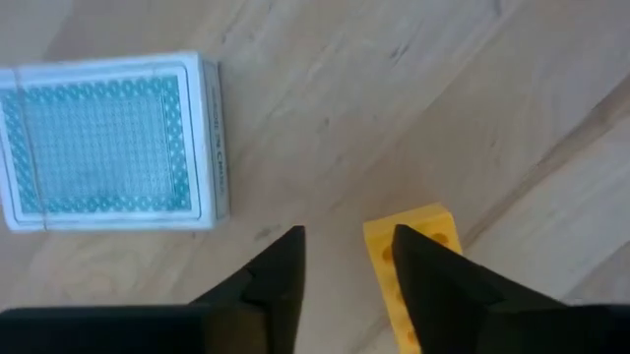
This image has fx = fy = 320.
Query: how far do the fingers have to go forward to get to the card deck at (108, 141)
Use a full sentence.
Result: Counting only the direction the gripper points, the card deck at (108, 141) is ahead of the jaw tips by 0.027 m.
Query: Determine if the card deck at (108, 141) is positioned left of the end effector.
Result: yes
